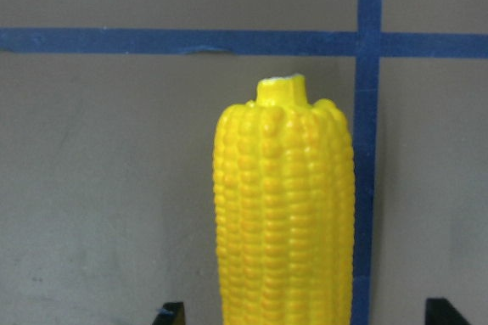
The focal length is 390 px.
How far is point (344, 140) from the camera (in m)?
0.133
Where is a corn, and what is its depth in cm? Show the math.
Position in the image: (283, 176)
Endpoints: (216, 225), (353, 221)
Apparent span = sqrt((353 - 216)^2 + (225 - 221)^2) = 137 px
Actual span: about 4.8 cm
Distance from the camera = focal length * actual span / apparent span = 390 * 4.8 / 137 = 13.7 cm
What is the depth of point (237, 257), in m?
0.135
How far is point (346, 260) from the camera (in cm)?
14.0
